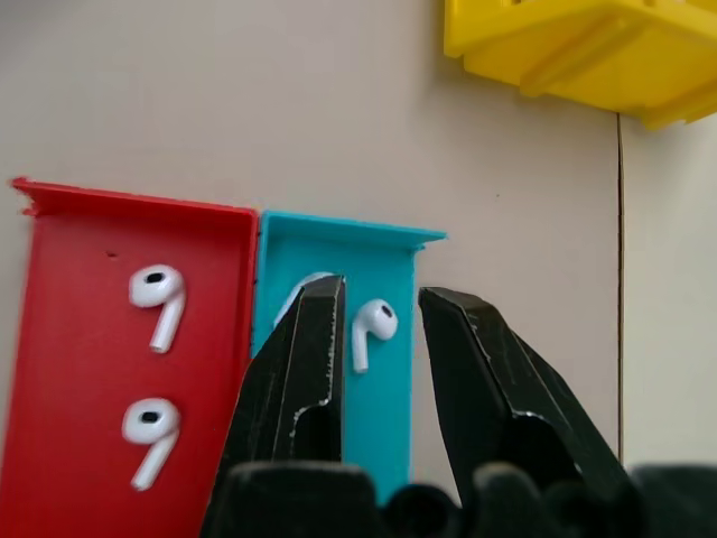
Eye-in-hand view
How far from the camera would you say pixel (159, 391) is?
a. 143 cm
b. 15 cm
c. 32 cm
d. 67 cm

b

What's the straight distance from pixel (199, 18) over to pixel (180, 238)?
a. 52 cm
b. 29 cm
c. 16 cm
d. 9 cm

d

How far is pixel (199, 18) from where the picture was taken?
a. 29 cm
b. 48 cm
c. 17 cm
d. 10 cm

c

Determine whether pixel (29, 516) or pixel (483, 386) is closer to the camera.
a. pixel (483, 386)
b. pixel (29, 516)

a

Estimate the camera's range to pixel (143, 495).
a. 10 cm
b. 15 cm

b

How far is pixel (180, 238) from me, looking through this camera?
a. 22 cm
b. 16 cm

b

